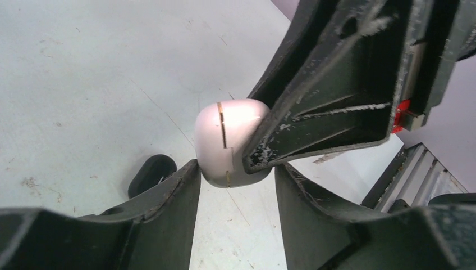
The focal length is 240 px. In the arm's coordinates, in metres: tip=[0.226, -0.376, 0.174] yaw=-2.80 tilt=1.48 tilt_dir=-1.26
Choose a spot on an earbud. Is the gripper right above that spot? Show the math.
Earbud: at (228, 120)
Spot straight below the gripper: (235, 164)
Error right in the image ≈ -0.018 m
Error up in the image ≈ 0.003 m
Image right, in the arm's axes = (cos(yaw), sin(yaw)) = (cos(-2.80), sin(-2.80)) = (-0.942, -0.335)
Image up, in the arm's axes = (-sin(yaw), cos(yaw)) = (0.335, -0.942)
Move = error right × image right + error up × image up = -0.018 × (-0.942, -0.335) + 0.003 × (0.335, -0.942) = (0.018, 0.003) m
Goal = tip + move = (0.226, -0.376) + (0.018, 0.003) = (0.244, -0.373) m
Distance to move = √(0.018² + 0.003²) = 0.018 m
Lined up (within 0.02 m)? 0.018 < 0.02, so yes
